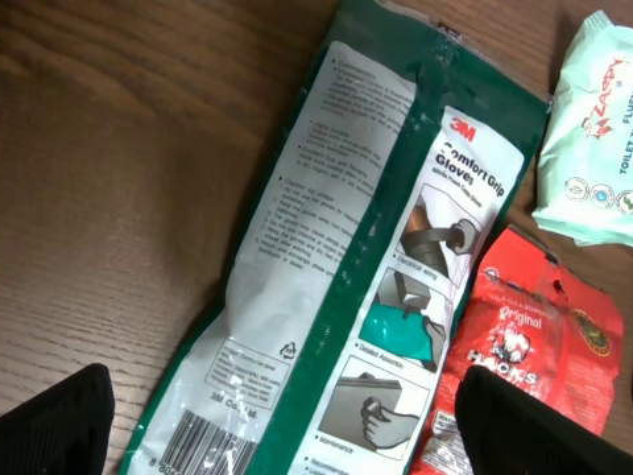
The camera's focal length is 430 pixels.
In the direction the gripper is pointing, how far off is the glove pack seen at x=358, y=265? (Unit: centimeters) Format: JSON
=> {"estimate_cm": 10.4}
Which direction and how far sideways to align the fingertips with the glove pack seen at x=358, y=265? (Unit: centimeters) Format: JSON Positive means right.
=> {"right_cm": 3.7}
